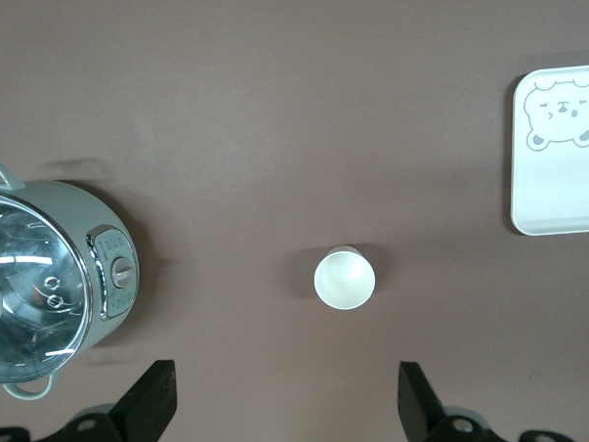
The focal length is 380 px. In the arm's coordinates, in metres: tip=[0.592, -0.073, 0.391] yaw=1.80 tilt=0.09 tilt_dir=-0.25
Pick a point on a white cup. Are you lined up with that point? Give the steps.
White cup: pixel (343, 276)
Where the gripper would land: (314, 237)
Offset right in the picture ≈ 0.039 m
Offset up in the picture ≈ -0.046 m
Picture right, in the arm's axes = (cos(yaw), sin(yaw)) = (cos(1.80), sin(1.80)) = (-0.227, 0.974)
Picture up, in the arm's axes = (-sin(yaw), cos(yaw)) = (-0.974, -0.227)
Move = offset right · picture right + offset up · picture up = 0.039 · (-0.227, 0.974) + (-0.046) · (-0.974, -0.227) = (0.036, 0.048) m
Target = tip + move = (0.592, -0.073) + (0.036, 0.048) = (0.628, -0.025) m
Length of the move = √(0.036² + 0.048²) = 0.060 m
Lined up (within 0.02 m)? 0.060 ≥ 0.02, so no
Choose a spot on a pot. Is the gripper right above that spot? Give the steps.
Pot: pixel (76, 240)
Where the gripper would land: (314, 237)
Offset right in the picture ≈ -0.279 m
Offset up in the picture ≈ 0.020 m
Picture right, in the arm's axes = (cos(yaw), sin(yaw)) = (cos(1.80), sin(1.80)) = (-0.227, 0.974)
Picture up, in the arm's axes = (-sin(yaw), cos(yaw)) = (-0.974, -0.227)
Move = offset right · picture right + offset up · picture up = -0.279 · (-0.227, 0.974) + 0.020 · (-0.974, -0.227) = (0.044, -0.276) m
Target = tip + move = (0.592, -0.073) + (0.044, -0.276) = (0.636, -0.349) m
Length of the move = √(0.044² + (-0.276)²) = 0.279 m
Lined up (within 0.02 m)? 0.279 ≥ 0.02, so no
